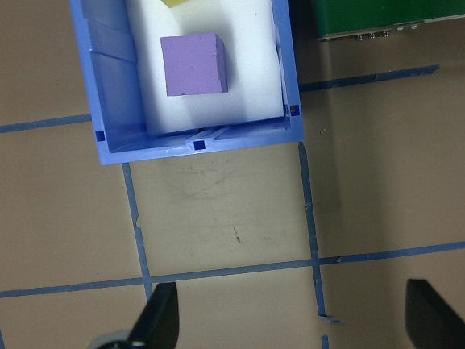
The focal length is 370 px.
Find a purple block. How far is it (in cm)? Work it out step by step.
Pixel: (194, 59)
Endpoints: (191, 35), (196, 93)
Size in pixels = √((196 − 191)² + (93 − 35)²) = 58 px
True size ≈ 5.9 cm
Depth = focal length × true size ÷ size in pixels = 370 × 5.9 ÷ 58 = 37.6 cm
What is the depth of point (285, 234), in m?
0.515
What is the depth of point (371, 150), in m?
0.490
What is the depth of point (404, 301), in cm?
52.3
